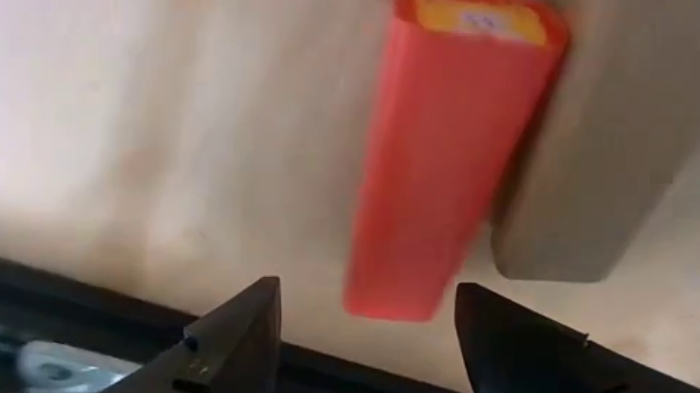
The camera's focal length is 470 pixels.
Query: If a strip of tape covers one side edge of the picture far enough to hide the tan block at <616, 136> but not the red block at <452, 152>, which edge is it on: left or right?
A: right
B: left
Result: A
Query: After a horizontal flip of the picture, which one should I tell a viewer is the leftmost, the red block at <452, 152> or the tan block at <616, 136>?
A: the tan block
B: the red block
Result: A
